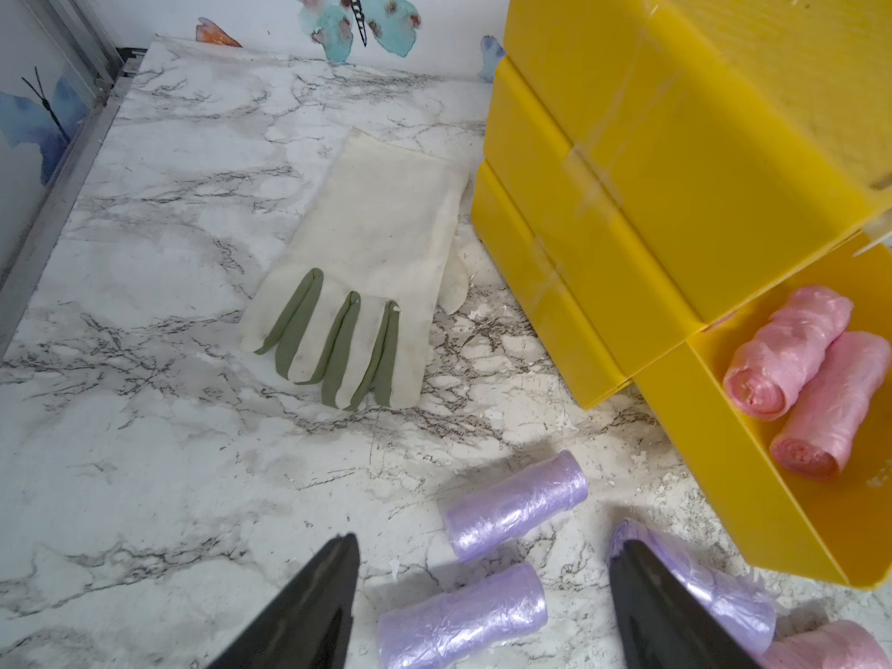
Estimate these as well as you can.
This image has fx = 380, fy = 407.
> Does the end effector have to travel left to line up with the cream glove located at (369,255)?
Yes
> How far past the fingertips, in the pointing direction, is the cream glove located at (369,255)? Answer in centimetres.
26.9
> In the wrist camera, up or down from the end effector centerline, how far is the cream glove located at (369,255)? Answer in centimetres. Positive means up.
+0.1
